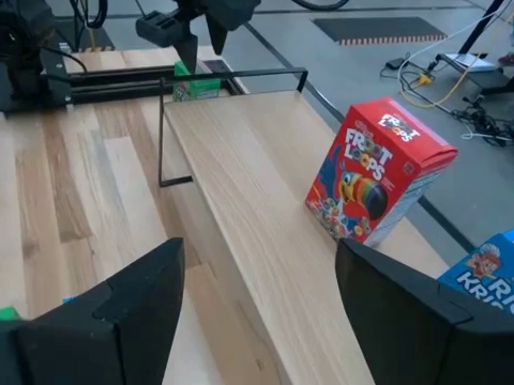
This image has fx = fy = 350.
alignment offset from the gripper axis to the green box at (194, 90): 0.065 m left, 0.020 m up
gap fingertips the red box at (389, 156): 0.177 m
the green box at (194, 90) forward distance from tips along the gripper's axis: 0.441 m
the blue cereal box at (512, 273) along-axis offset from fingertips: 0.071 m
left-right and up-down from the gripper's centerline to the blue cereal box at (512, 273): 0.149 m right, 0.054 m down
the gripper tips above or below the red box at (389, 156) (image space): below
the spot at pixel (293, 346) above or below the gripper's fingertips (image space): below
